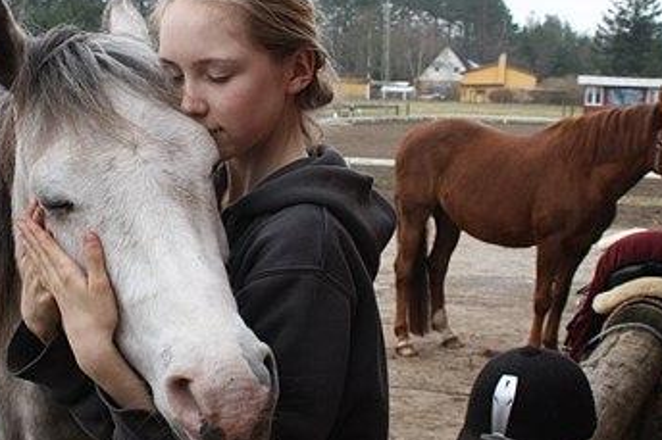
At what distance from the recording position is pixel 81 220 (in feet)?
4.65

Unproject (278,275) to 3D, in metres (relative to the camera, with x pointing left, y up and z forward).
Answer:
(0.06, -0.07, 1.22)

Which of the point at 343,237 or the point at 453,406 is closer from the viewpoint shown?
the point at 343,237

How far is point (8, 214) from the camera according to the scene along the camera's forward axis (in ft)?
5.93

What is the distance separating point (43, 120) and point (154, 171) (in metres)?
0.27

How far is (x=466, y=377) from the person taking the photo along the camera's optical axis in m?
7.03

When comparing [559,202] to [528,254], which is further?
[528,254]

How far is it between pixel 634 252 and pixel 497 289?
6.70 metres

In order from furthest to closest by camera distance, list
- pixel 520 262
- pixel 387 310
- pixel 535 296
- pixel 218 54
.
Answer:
pixel 520 262
pixel 387 310
pixel 535 296
pixel 218 54

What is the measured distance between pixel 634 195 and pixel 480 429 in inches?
651

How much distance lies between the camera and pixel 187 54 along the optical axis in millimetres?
1432

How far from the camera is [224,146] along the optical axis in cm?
146

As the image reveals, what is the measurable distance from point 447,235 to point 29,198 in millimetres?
7029

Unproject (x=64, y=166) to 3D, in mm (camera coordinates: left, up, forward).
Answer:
(382, 77, 1449)

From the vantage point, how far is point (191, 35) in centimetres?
141

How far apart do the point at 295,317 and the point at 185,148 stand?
35 cm

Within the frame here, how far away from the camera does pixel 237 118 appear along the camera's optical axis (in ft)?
4.70

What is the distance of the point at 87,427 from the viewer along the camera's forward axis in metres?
1.45

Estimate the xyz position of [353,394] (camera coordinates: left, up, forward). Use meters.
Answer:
(-0.03, -0.22, 1.30)

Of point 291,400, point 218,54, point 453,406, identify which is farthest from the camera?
point 453,406

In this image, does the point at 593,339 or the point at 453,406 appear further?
the point at 453,406

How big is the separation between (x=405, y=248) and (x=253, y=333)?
6.79 meters

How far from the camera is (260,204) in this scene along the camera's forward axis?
4.42ft
